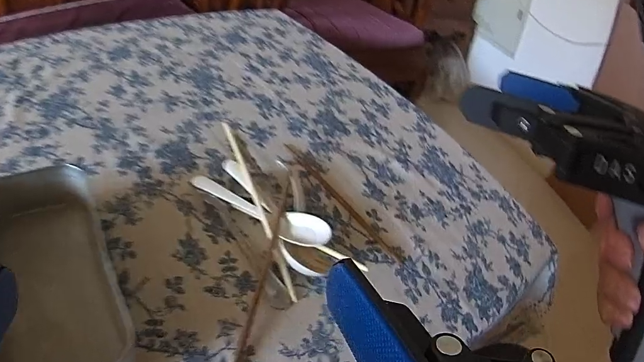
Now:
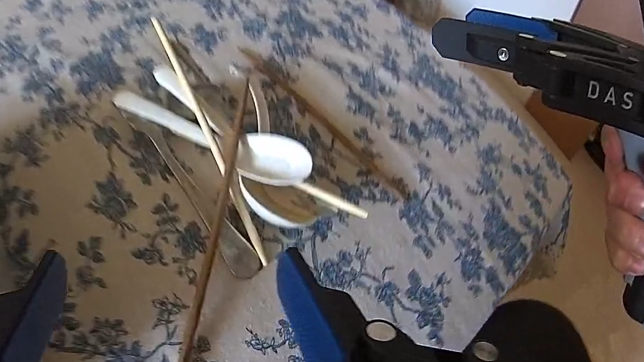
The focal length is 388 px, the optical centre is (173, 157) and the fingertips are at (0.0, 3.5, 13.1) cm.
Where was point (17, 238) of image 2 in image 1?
[119, 274]
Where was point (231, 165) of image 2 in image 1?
[275, 233]
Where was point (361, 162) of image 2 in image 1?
[369, 234]
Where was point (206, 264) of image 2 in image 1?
[255, 298]
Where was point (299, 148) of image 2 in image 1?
[323, 223]
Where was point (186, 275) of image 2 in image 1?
[241, 305]
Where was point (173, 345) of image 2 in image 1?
[230, 350]
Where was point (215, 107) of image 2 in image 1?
[266, 191]
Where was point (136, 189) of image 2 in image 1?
[207, 246]
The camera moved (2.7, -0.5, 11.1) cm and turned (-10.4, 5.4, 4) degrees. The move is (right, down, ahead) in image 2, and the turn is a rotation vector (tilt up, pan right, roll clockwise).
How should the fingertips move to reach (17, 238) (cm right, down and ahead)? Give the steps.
Match in image 1: (119, 274)
Lens distortion: too large to triangulate
Estimated depth ≈ 23.3 cm
Right of the camera ≈ -10.1 cm
Down from the camera ≈ 5.3 cm
From the fingertips = (right, down, depth) − fingertips = (-10.1, 5.3, 23.3) − (0.0, 3.5, 13.1) = (-10.1, 1.8, 10.2) cm
Between the fingers? no
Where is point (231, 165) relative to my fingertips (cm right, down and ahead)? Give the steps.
Match in image 1: (275, 233)
Lens distortion: too large to triangulate
Estimated depth ≈ 23.9 cm
Right of the camera = (x − centre x) × depth / focal length = (231 − 173) × 23.9 / 388 = 3.6 cm
Down from the camera = (y − centre y) × depth / focal length = (165 − 157) × 23.9 / 388 = 0.5 cm
From the fingertips = (right, down, depth) − fingertips = (3.6, 0.5, 23.9) − (0.0, 3.5, 13.1) = (3.6, -3.0, 10.8) cm
Between the fingers? no
